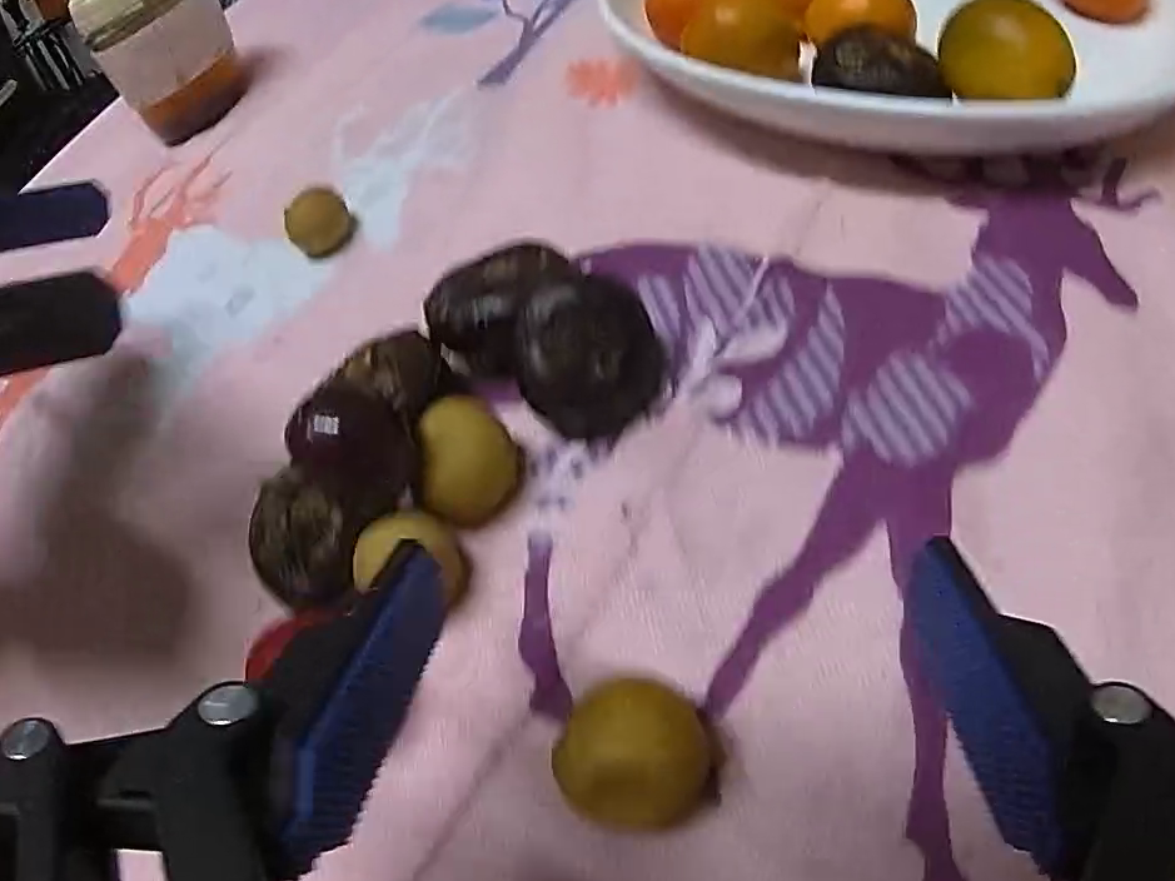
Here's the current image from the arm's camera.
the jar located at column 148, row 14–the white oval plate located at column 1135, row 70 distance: 456 mm
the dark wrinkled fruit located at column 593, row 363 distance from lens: 176 mm
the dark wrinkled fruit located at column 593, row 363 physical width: 34 mm
